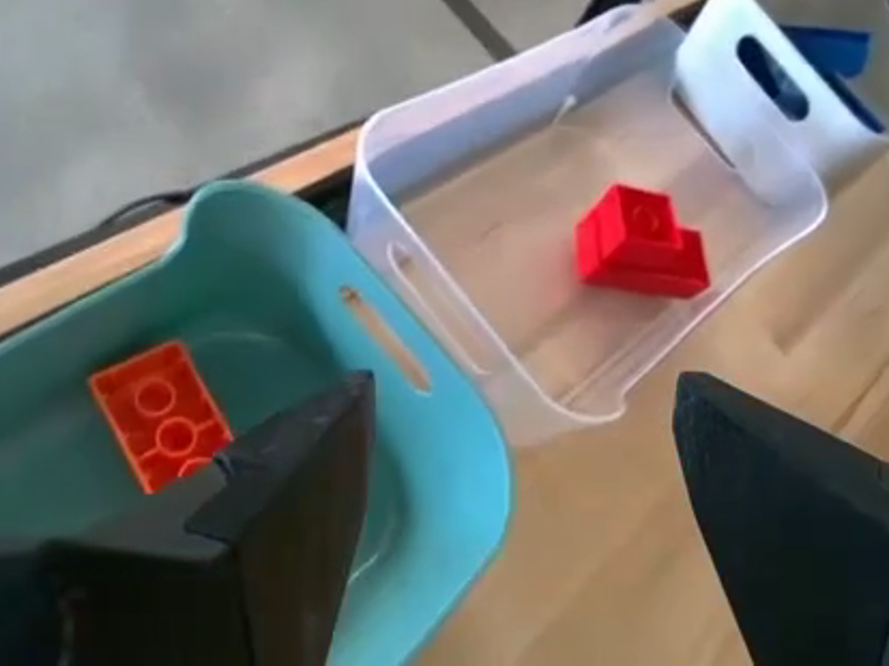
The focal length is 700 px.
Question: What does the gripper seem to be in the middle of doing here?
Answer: It seems to be sorting or moving toy bricks between bins.

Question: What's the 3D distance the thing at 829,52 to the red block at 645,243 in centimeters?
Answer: It's about 25.0 cm.

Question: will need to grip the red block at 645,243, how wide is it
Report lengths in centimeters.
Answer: About 6.8 cm.

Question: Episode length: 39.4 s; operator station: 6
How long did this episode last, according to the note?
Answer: The episode lasted 39.4 s.

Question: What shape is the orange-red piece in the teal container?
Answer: It is a rectangular brick with round rings on its visible side.

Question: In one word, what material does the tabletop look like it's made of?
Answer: Wood

